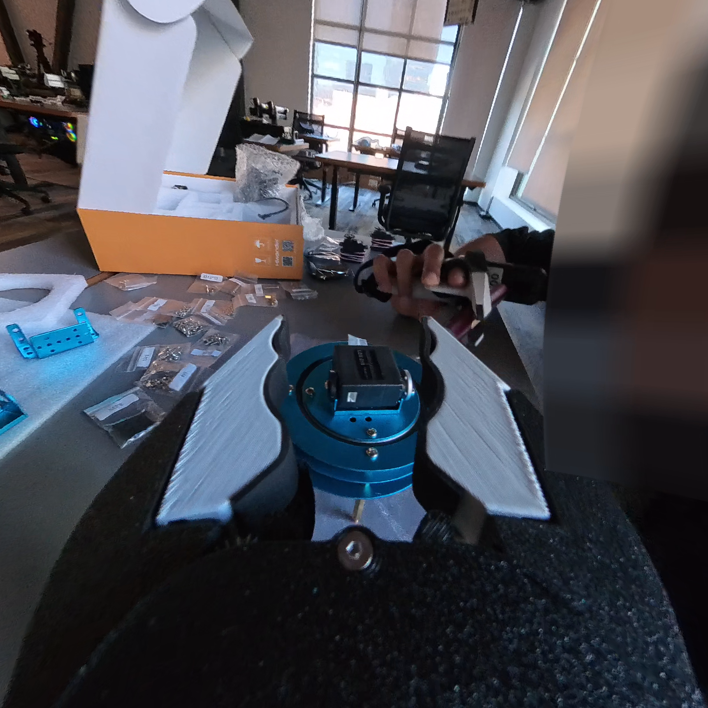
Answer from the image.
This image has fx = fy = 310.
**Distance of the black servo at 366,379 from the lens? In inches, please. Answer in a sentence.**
The camera sees the black servo at 366,379 at a depth of 7.4 inches.

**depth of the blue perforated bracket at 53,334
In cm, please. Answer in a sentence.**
Relative to the camera, the blue perforated bracket at 53,334 sits at a depth of 29.6 centimetres.

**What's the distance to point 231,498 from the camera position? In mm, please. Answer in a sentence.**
The depth of point 231,498 is 64 millimetres.

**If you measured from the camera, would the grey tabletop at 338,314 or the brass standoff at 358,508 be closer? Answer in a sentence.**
Of the grey tabletop at 338,314 and the brass standoff at 358,508, nearest the camera position is the brass standoff.

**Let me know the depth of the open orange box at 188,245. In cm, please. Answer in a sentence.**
From where the picture was taken, the open orange box at 188,245 is about 45.0 centimetres away.

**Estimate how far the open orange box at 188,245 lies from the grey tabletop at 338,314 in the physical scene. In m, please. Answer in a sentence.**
A straight line from the grey tabletop at 338,314 to the open orange box at 188,245 would be 0.236 metres long.

